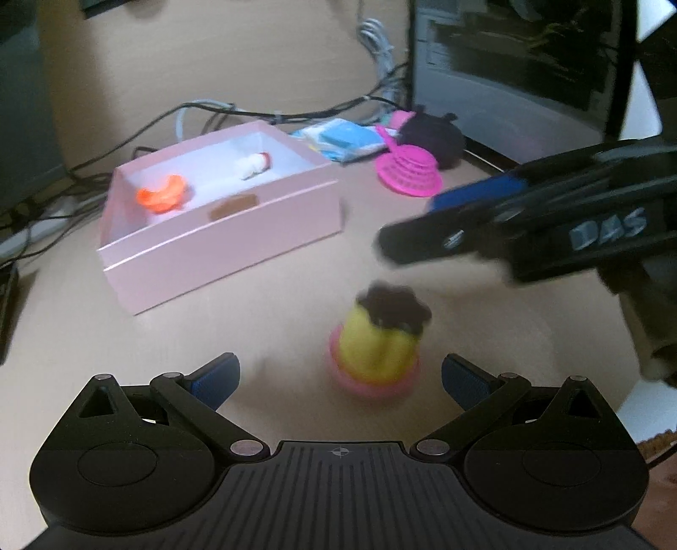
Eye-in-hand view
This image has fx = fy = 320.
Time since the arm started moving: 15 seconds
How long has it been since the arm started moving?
It has been 15 seconds since the arm started moving.
Which is closer to where the photo was taken from, the orange toy near x=163, y=195 or the surface at x=585, y=389?
surface at x=585, y=389
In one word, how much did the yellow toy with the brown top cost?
Unknown
What distance separates the orange toy near x=163, y=195 from the pink box near x=220, y=236? (Unit: cm) Digits only.
16.2
Which has the larger distance to the camera, the pink box near x=220, y=236 or the surface at x=375, y=62?
surface at x=375, y=62
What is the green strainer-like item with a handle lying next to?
It's bright pink, not green.
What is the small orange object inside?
The orange object is inside the open light pink box.
Please tell me the depth of the surface at x=307, y=75 as seen from the camera. (Unit: cm) Digits only.
43.7
